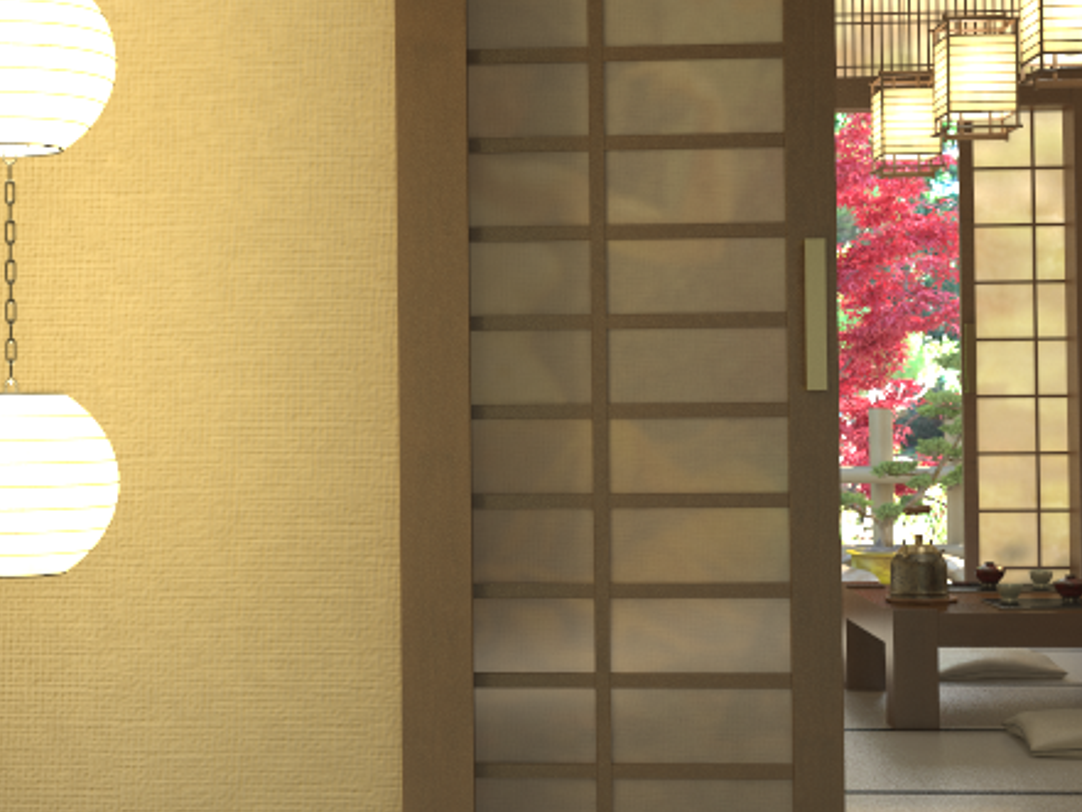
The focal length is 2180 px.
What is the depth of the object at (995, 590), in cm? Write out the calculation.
Edge pixels: (946, 591), (1055, 591)
True size ~ 35.7 cm
Apparent size = 1055 - 946 = 109 px
Depth = focal length * true size / apparent size = 2180 * 35.7 / 109 = 714.0 cm
